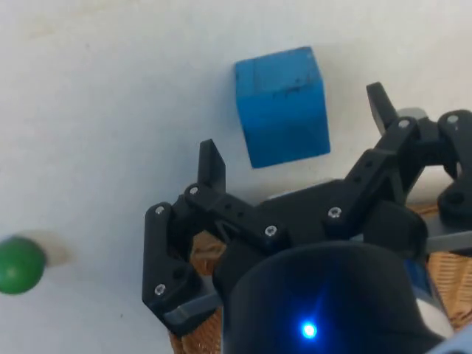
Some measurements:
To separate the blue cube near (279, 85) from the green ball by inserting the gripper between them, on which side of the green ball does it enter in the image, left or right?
right

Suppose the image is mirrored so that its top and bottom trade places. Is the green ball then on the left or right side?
left

